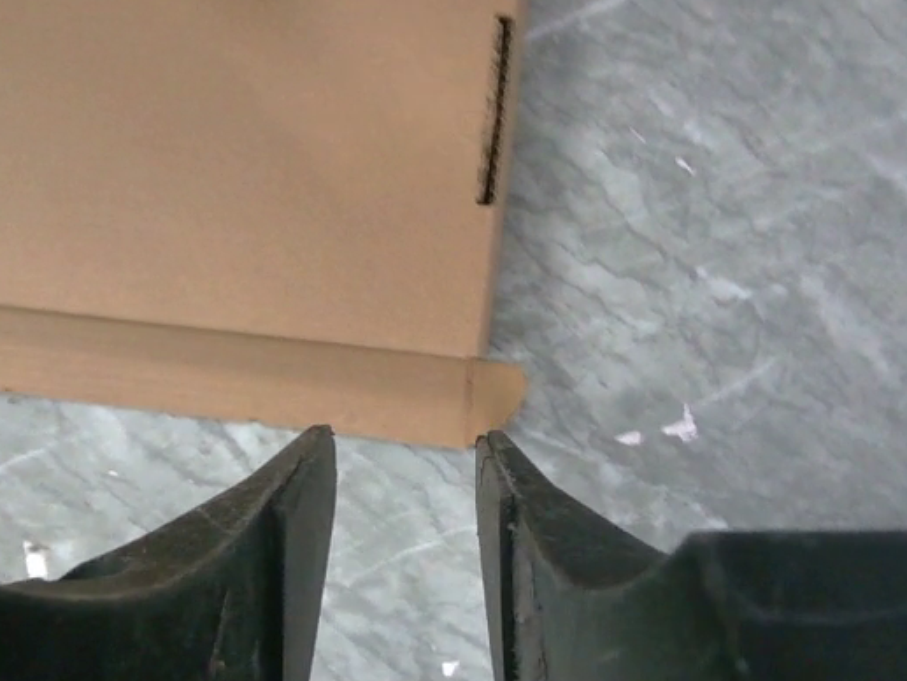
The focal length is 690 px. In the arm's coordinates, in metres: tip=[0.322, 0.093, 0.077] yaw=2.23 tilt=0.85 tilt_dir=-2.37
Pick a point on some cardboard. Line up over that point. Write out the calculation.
Cardboard: at (179, 178)
Spot straight below the gripper: (450, 404)
Offset right in the picture ≈ -0.072 m
Offset up in the picture ≈ 0.064 m
Picture right, in the arm's axes = (cos(yaw), sin(yaw)) = (cos(2.23), sin(2.23)) = (-0.612, 0.790)
Picture up, in the arm's axes = (-sin(yaw), cos(yaw)) = (-0.790, -0.612)
Move = offset right * picture right + offset up * picture up = -0.072 * (-0.612, 0.790) + 0.064 * (-0.790, -0.612) = (-0.006, -0.096) m
Target = tip + move = (0.322, 0.093) + (-0.006, -0.096) = (0.316, -0.003) m
Distance to move = sqrt((-0.006)^2 + (-0.096)^2) = 0.096 m
Lined up already (within 0.02 m)? 0.096 >= 0.02, so no
